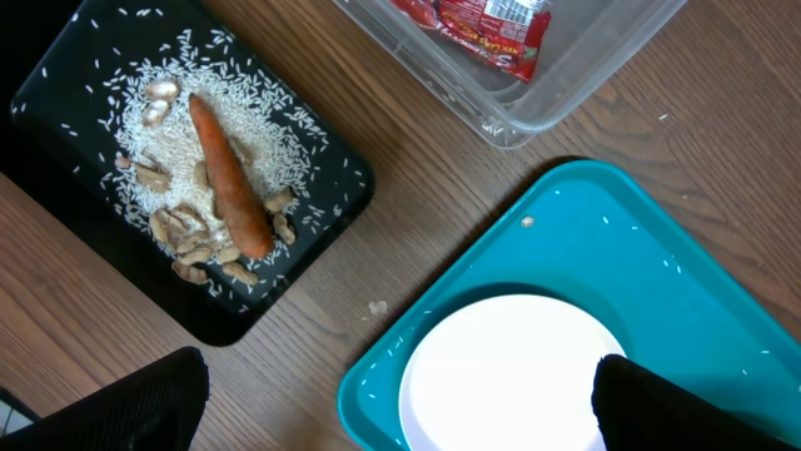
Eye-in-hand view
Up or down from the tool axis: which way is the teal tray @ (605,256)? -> down
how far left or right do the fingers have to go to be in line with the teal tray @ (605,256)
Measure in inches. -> right by 6.3
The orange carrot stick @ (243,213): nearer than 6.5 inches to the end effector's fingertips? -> No.
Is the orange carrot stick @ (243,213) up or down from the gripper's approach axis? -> down
